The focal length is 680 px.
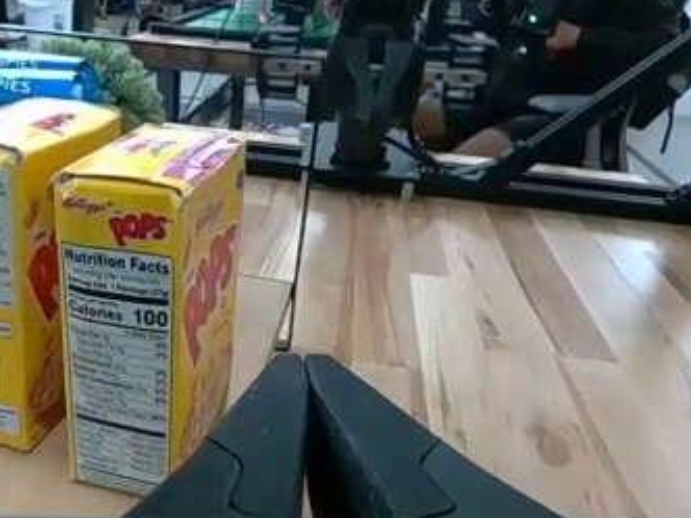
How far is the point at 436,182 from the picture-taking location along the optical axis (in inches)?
29.81

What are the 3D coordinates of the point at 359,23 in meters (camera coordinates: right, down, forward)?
(0.009, -0.182, 0.530)

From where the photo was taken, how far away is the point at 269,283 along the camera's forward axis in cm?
51.4

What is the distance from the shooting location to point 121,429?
0.26 metres

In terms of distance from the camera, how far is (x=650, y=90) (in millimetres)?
717

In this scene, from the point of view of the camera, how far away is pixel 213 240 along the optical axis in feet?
0.80

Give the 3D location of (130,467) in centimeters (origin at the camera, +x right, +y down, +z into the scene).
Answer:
(-8.9, 8.6, 26.8)

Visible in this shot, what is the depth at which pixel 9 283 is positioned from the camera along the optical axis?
240mm

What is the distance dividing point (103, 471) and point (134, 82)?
442 millimetres

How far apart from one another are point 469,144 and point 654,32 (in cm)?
52.4

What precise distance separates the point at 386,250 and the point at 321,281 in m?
0.10

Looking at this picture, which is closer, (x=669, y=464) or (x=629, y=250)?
(x=669, y=464)

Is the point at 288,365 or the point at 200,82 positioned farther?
the point at 200,82

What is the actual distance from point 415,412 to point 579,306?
0.22 m

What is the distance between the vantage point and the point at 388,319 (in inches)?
19.26

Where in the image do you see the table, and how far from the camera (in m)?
(577, 338), 0.506 m

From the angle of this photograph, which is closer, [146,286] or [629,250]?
[146,286]

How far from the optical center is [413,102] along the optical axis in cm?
54.4
